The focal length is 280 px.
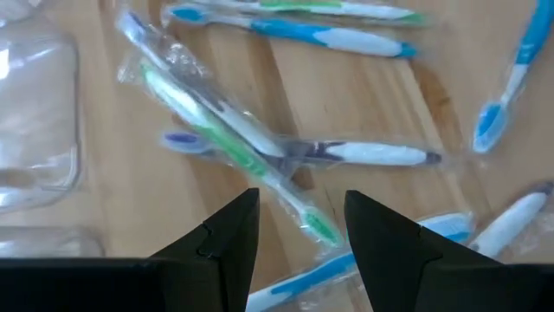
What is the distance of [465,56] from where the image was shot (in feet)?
0.598

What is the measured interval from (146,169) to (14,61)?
168 mm

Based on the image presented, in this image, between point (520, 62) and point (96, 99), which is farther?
point (96, 99)

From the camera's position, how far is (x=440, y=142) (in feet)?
0.570

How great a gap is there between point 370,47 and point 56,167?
24.8cm

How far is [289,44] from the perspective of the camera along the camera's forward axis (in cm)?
20.4

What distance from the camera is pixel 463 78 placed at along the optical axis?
0.180 m

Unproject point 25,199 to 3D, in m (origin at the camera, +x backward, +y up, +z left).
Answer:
(-0.211, -0.032, 0.193)

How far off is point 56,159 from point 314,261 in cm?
20.9

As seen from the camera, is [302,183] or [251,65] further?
[251,65]

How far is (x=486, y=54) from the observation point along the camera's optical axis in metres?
0.180

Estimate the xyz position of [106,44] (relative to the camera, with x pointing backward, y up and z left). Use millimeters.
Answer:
(-230, 94, 143)

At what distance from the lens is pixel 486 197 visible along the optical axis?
0.163 meters

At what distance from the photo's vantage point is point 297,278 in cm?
16.9

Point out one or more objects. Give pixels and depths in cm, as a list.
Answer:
- green toothbrush [234,156]: 18.3 cm

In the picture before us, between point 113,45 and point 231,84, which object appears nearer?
point 231,84

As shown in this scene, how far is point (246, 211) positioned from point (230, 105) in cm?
13.0

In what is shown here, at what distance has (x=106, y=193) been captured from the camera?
203 millimetres
